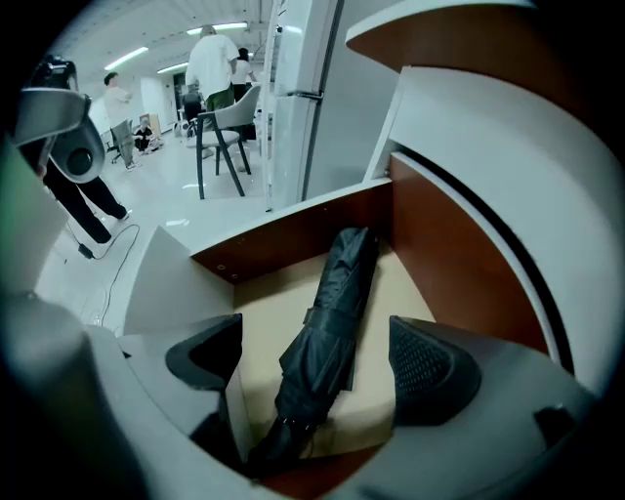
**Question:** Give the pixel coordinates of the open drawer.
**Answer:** (x=293, y=229)

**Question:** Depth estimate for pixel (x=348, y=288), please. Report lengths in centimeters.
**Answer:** The range from the camera to pixel (x=348, y=288) is 13.8 cm.

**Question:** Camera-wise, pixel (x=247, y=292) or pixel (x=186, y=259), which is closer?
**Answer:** In this photo, of pixel (x=247, y=292) and pixel (x=186, y=259), the one closer to the camera is pixel (x=186, y=259).

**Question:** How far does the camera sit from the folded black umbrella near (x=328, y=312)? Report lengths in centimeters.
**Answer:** From the viewpoint of this photo, the folded black umbrella near (x=328, y=312) is 12.9 cm away.

